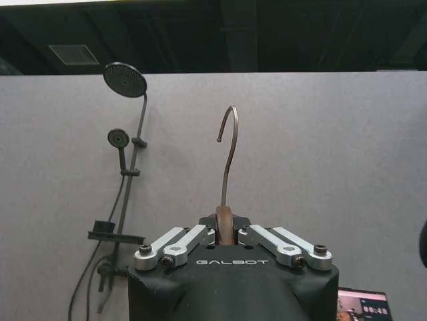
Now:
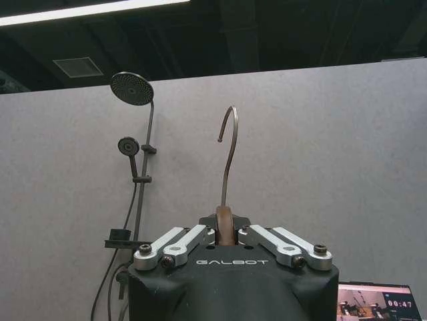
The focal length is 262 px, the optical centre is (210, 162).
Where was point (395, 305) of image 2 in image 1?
[371, 311]
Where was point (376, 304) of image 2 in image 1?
[352, 309]
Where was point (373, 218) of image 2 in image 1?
[357, 225]
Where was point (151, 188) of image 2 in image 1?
[138, 182]
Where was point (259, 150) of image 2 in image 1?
[249, 150]
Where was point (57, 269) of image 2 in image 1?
[38, 258]
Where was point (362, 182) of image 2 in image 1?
[348, 189]
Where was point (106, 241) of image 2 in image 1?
[89, 233]
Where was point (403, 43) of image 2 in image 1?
[399, 54]
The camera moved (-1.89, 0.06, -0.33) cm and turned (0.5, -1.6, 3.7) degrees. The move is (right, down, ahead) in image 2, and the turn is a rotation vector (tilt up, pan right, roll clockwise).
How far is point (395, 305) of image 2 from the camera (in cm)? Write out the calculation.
In image 1: (371, 311)
Lens distortion: small
Without the rotation = (371, 311) rotated by (-0.5, 1.6, -3.7) degrees = (392, 306)
Shift in x = 392 − 395 = -3 px, too small to triangulate
Depth by eye ≈ 99.9 cm
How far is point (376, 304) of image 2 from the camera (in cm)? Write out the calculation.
In image 1: (352, 309)
Lens distortion: small
Without the rotation = (352, 309) rotated by (-0.5, 1.6, -3.7) degrees = (372, 305)
Shift in x = 372 − 376 = -4 px, too small to triangulate
Depth by eye ≈ 100.8 cm
